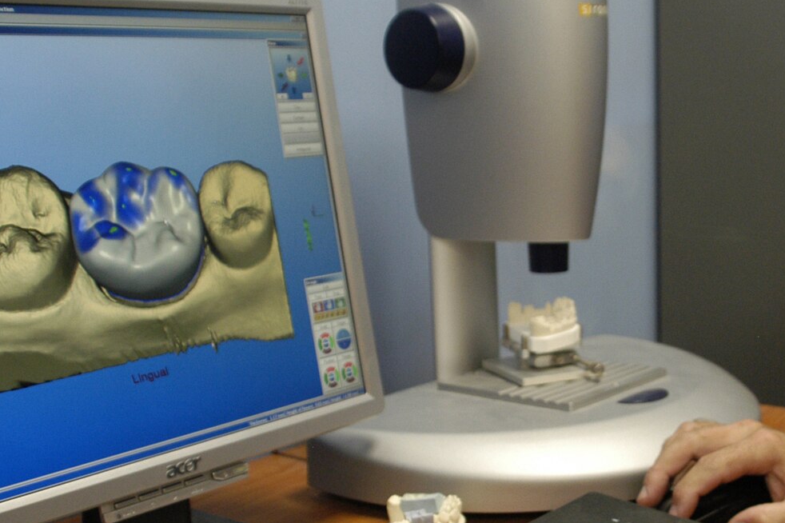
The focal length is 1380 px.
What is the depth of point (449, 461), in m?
0.98
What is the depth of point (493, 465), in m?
0.97
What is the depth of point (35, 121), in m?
0.80
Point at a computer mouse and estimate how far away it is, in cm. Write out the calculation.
Location: (727, 499)
Edge pixels: (660, 507), (766, 488)
Size in the image = √((766 − 660)² + (507 − 488)²) = 108 px
True size ≈ 7.8 cm
Depth = focal length × true size / size in the image = 1380 × 7.8 / 108 = 99.7 cm
